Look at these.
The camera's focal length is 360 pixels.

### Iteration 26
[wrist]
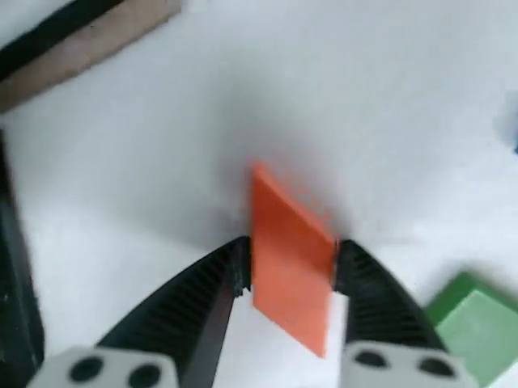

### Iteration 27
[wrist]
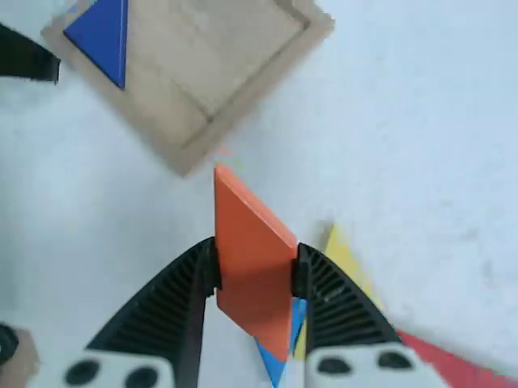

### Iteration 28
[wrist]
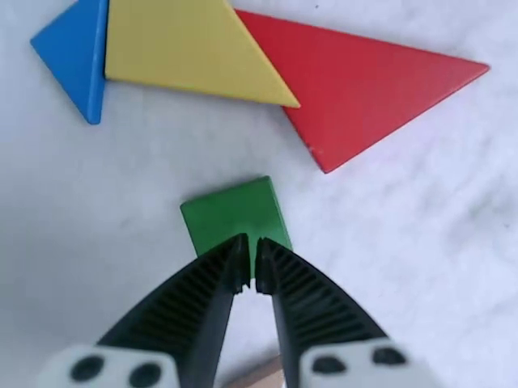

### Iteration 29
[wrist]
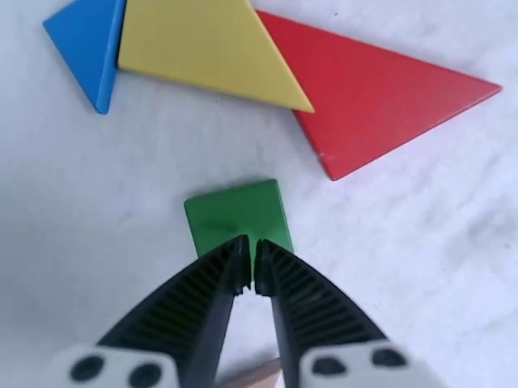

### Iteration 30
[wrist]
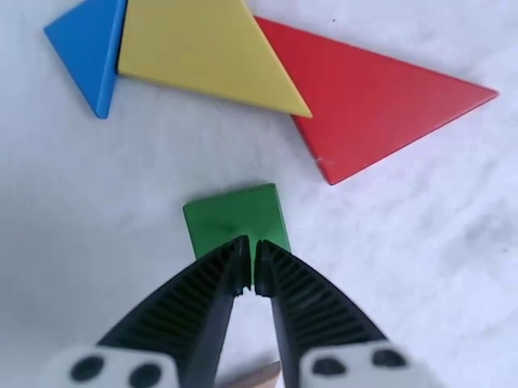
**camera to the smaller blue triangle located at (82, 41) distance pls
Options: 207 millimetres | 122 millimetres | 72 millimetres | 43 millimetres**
122 millimetres

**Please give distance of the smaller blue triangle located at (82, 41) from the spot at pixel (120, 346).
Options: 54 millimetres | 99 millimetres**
99 millimetres

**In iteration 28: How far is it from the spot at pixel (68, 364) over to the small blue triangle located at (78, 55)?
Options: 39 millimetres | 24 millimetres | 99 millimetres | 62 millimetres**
99 millimetres

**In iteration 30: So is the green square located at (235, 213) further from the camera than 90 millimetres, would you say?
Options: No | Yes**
Yes

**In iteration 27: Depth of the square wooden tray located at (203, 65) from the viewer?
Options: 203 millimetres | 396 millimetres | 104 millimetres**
203 millimetres

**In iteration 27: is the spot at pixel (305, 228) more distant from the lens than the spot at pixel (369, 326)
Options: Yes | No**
Yes

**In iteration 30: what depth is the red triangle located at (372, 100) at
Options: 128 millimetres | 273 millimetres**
128 millimetres

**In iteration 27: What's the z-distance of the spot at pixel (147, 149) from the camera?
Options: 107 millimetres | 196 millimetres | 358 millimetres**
196 millimetres

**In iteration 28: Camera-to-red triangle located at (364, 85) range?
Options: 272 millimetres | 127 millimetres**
127 millimetres

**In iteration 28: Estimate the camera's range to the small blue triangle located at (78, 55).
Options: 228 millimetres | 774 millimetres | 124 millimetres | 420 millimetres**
124 millimetres

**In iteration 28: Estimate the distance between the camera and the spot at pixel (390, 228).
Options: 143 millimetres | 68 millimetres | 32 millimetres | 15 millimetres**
143 millimetres

